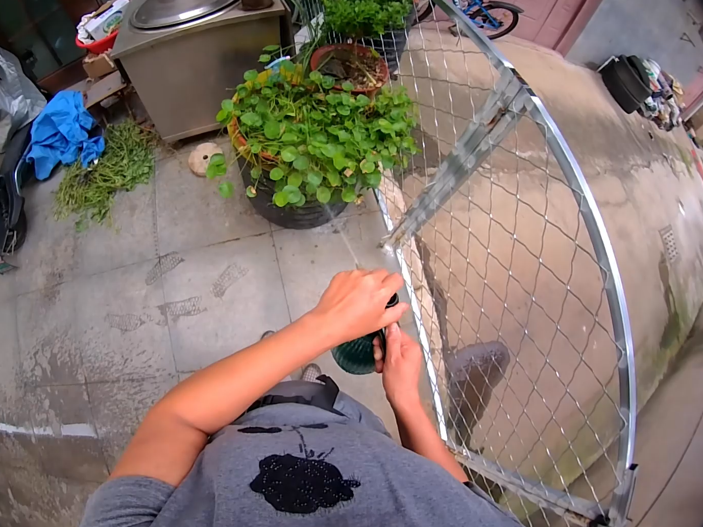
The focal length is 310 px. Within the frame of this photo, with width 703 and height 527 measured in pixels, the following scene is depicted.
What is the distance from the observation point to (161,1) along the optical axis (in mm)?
843

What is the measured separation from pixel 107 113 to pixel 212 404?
2.123m

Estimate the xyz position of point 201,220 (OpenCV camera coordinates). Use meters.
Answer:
(-0.750, -0.221, 1.448)

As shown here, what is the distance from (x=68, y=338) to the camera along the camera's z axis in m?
1.174

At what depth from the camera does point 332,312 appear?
37.1cm

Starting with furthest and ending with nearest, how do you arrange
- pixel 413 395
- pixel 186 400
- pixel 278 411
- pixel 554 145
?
pixel 554 145 → pixel 413 395 → pixel 278 411 → pixel 186 400

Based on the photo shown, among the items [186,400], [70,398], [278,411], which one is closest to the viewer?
[186,400]

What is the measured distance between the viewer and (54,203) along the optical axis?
4.264 ft

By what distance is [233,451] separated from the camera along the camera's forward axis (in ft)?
0.810

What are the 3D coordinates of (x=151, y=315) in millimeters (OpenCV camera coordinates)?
(-970, 263, 1302)

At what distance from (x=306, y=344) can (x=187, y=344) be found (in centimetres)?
123.4

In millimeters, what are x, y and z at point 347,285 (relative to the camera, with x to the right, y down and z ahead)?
(-5, 27, 389)

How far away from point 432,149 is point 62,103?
2.487 metres

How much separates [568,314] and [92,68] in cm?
377.2

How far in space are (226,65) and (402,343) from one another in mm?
1349

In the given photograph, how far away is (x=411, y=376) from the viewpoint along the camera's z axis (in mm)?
425

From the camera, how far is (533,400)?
0.673 metres

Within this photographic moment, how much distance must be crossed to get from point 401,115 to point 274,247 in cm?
90.6

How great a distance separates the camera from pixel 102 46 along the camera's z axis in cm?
113.6

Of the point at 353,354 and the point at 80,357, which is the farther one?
the point at 80,357

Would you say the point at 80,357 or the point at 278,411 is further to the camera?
the point at 80,357

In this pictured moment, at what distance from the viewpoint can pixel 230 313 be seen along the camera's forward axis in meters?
1.404
